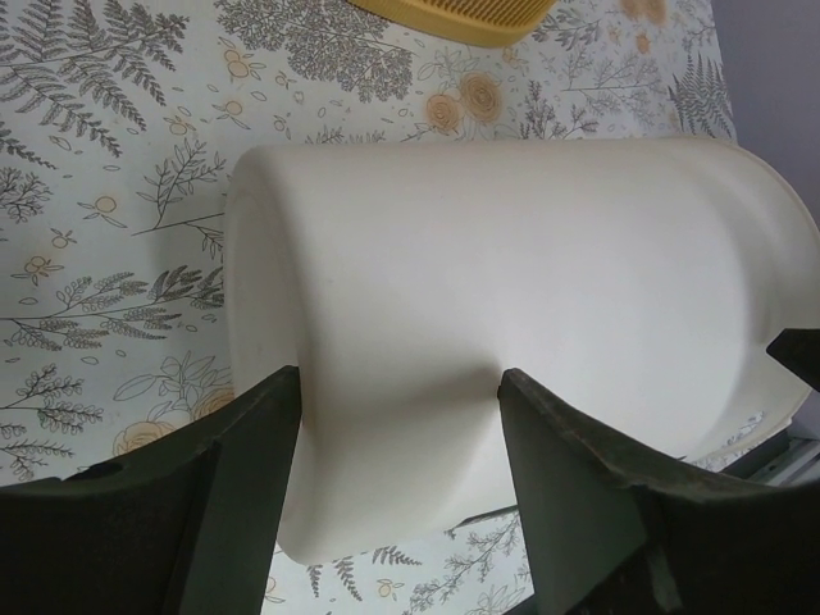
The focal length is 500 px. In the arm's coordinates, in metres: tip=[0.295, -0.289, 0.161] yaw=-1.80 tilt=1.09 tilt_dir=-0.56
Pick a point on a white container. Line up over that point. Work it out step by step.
White container: pixel (631, 272)
Where the gripper would land: (400, 376)
Error right in the picture ≈ 0.081 m
Error up in the picture ≈ 0.036 m
Picture right, in the arm's axes = (cos(yaw), sin(yaw)) = (cos(-1.80), sin(-1.80)) = (-0.227, -0.974)
Picture up, in the arm's axes = (-sin(yaw), cos(yaw)) = (0.974, -0.227)
Move = error right * picture right + error up * picture up = 0.081 * (-0.227, -0.974) + 0.036 * (0.974, -0.227) = (0.017, -0.087) m
Goal = tip + move = (0.295, -0.289) + (0.017, -0.087) = (0.312, -0.376) m
Distance to move = sqrt(0.017^2 + (-0.087)^2) = 0.089 m
Lined up already (within 0.02 m)? 0.089 >= 0.02, so no
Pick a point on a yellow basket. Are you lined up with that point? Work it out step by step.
Yellow basket: pixel (474, 22)
Where the gripper would land: (400, 376)
Error right in the picture ≈ 0.135 m
Error up in the picture ≈ 0.249 m
Picture right, in the arm's axes = (cos(yaw), sin(yaw)) = (cos(-1.80), sin(-1.80)) = (-0.227, -0.974)
Picture up, in the arm's axes = (-sin(yaw), cos(yaw)) = (0.974, -0.227)
Move = error right * picture right + error up * picture up = 0.135 * (-0.227, -0.974) + 0.249 * (0.974, -0.227) = (0.212, -0.188) m
Goal = tip + move = (0.295, -0.289) + (0.212, -0.188) = (0.507, -0.477) m
Distance to move = sqrt(0.212^2 + (-0.188)^2) = 0.283 m
Lined up (within 0.02 m)? 0.283 >= 0.02, so no
